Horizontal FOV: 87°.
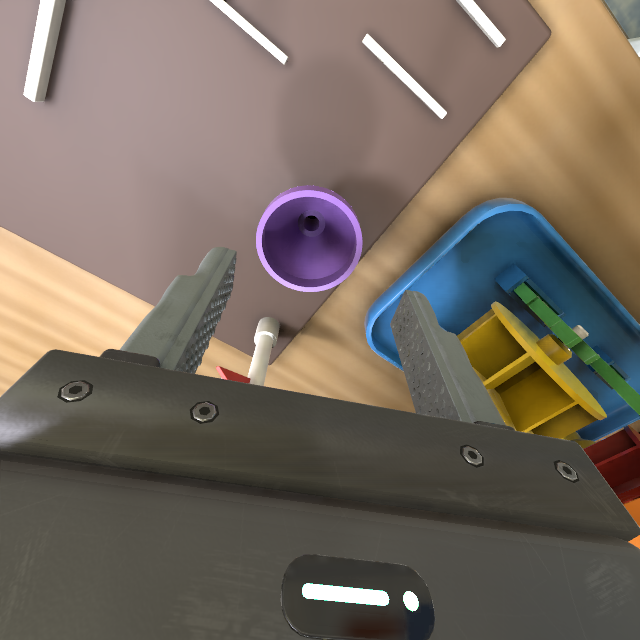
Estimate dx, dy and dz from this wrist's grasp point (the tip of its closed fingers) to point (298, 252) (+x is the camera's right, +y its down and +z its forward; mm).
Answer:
(-13, -27, 54)

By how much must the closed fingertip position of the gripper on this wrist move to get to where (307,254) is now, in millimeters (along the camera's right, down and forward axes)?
(-7, -26, 55)

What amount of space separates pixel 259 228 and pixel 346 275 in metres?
0.053

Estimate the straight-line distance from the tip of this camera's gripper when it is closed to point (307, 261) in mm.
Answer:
58

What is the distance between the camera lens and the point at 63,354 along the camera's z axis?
0.061 meters

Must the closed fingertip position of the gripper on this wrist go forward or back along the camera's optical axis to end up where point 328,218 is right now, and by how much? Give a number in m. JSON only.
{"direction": "forward", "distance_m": 0.049}

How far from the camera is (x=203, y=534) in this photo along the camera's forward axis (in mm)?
42

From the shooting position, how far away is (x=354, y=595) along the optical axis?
4.1 centimetres

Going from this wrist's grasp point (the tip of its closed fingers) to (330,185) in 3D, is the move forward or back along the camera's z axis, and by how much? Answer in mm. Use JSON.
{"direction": "forward", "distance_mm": 68}

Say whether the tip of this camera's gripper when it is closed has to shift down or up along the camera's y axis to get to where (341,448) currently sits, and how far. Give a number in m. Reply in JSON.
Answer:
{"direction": "down", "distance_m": 0.036}

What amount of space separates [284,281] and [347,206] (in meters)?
0.053

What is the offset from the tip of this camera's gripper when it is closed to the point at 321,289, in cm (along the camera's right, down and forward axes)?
(0.1, -0.4, 4.1)

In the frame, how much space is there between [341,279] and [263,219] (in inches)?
2.07

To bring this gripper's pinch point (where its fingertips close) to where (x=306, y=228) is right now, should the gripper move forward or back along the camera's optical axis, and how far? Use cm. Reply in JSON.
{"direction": "forward", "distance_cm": 5.9}

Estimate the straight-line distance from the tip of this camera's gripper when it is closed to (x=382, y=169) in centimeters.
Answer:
11.0

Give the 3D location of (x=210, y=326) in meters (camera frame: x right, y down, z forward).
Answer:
(-0.037, 0.002, 0.115)

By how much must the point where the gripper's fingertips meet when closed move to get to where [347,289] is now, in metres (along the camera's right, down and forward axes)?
(0.023, -0.011, 0.120)

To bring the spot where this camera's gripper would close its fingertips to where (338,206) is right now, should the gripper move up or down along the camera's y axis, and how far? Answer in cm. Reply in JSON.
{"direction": "up", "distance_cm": 4.2}

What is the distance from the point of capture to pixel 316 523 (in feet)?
0.154

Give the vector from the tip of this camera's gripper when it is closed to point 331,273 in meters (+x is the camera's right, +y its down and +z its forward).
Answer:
(0.007, -0.014, 0.046)
